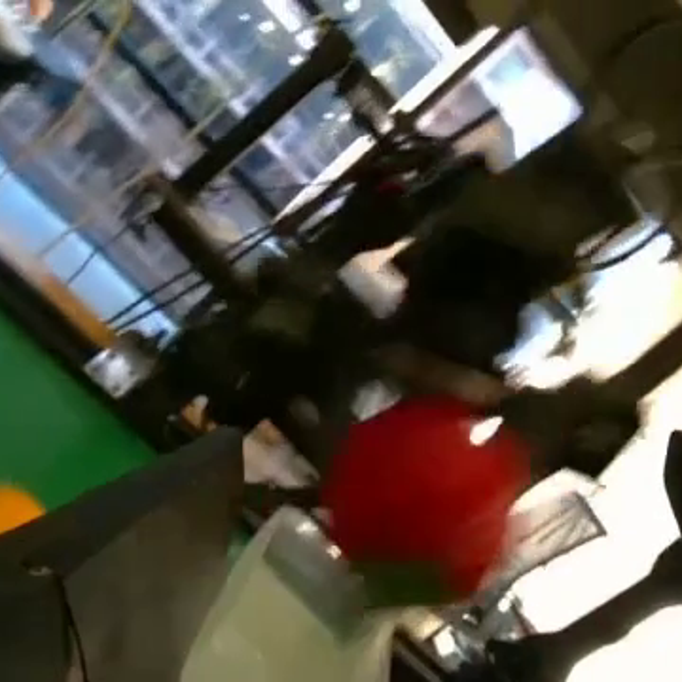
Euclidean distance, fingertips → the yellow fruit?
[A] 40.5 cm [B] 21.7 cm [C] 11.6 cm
A
